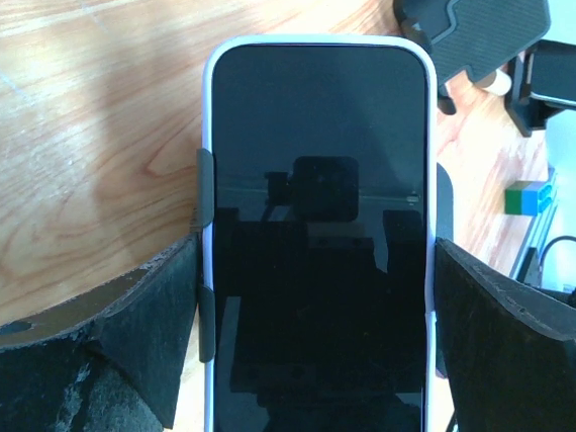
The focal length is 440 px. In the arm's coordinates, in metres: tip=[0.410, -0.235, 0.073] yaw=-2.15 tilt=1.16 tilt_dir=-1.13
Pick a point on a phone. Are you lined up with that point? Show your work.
Phone: at (318, 235)
Spot straight below the gripper: (318, 244)
Error right in the image ≈ -0.005 m
Error up in the image ≈ 0.004 m
Image right, in the arm's axes = (cos(yaw), sin(yaw)) = (cos(-2.15), sin(-2.15)) = (-0.547, -0.837)
Image up, in the arm's axes = (-sin(yaw), cos(yaw)) = (0.837, -0.547)
Move = error right · image right + error up · image up = -0.005 · (-0.547, -0.837) + 0.004 · (0.837, -0.547) = (0.006, 0.002) m
Target = tip + move = (0.410, -0.235) + (0.006, 0.002) = (0.416, -0.233) m
Distance to move = √(0.006² + 0.002²) = 0.006 m
Lined up (within 0.02 m)? 0.006 < 0.02, so yes
